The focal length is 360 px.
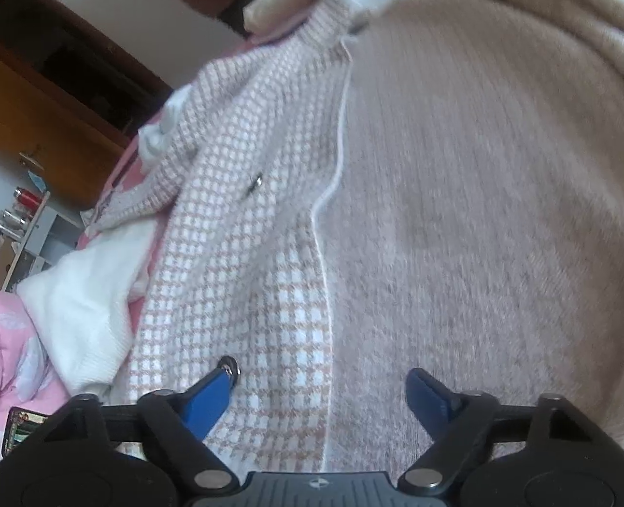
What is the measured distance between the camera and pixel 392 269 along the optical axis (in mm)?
213

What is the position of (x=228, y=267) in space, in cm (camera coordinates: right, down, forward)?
(-7.4, 1.2, 31.3)

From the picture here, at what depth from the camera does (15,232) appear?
4.717 feet

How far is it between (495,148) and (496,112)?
0.113 feet

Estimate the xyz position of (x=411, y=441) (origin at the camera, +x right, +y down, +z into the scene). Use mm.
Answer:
(49, 92, 155)

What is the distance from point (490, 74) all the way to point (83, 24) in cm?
220.2

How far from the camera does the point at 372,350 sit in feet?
0.647

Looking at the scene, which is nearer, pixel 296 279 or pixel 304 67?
pixel 296 279

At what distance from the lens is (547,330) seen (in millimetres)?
135

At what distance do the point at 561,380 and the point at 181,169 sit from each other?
44.5 centimetres

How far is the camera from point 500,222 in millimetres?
177

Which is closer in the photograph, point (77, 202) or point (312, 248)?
point (312, 248)

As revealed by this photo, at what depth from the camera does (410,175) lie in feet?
0.774

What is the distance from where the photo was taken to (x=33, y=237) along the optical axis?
4.933ft

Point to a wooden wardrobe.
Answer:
(33, 93)

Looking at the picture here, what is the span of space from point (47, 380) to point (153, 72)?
1937mm

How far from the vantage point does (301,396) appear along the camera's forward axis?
0.665 ft

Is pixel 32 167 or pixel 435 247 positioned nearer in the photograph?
pixel 435 247
